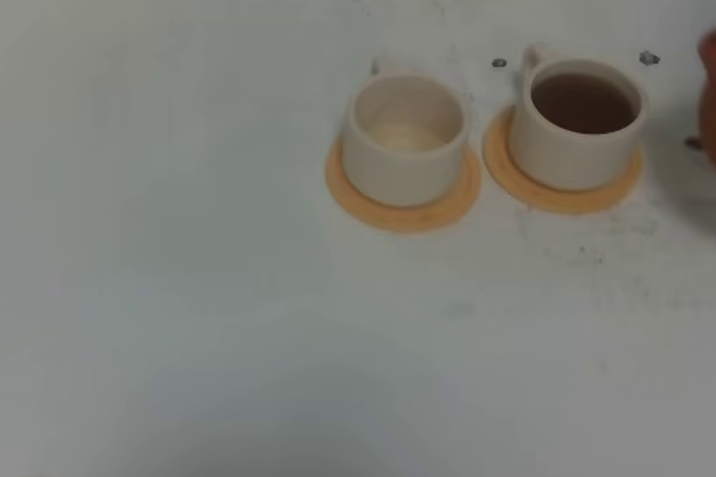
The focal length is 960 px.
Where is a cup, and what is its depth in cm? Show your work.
Position in the image: (582, 112)
Opposite edges: (554, 186), (594, 60)
Size in pixels = √((594 − 554)² + (186 − 60)²) = 132 px
Real size ≈ 6.2 cm
Distance from the camera = focal length × real size / size in pixels = 960 × 6.2 / 132 = 45.1 cm
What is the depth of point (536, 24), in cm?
52.6
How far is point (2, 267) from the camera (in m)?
0.427
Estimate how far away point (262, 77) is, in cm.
50.2
